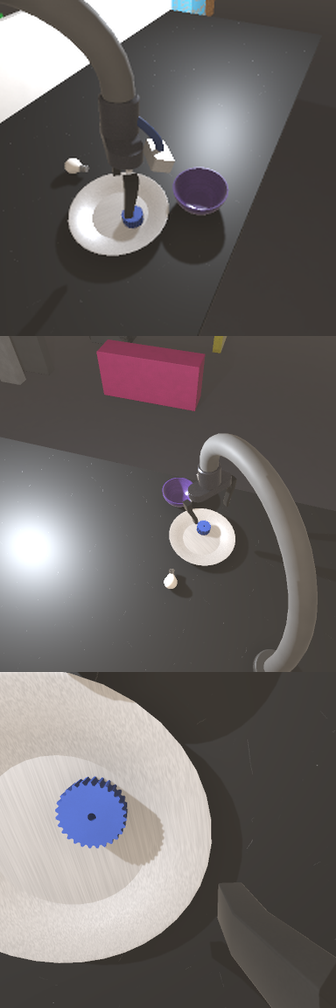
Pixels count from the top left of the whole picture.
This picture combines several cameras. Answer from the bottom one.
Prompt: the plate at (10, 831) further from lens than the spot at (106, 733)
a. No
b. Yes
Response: b. Yes

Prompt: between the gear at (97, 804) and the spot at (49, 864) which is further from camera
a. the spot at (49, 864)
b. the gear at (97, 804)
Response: a. the spot at (49, 864)

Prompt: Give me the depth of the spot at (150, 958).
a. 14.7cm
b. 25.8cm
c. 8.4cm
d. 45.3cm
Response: b. 25.8cm

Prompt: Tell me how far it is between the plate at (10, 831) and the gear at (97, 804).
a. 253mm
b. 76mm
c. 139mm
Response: b. 76mm

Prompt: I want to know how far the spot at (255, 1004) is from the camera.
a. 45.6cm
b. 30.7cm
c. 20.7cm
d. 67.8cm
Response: b. 30.7cm

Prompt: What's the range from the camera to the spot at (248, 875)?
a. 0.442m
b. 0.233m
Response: b. 0.233m

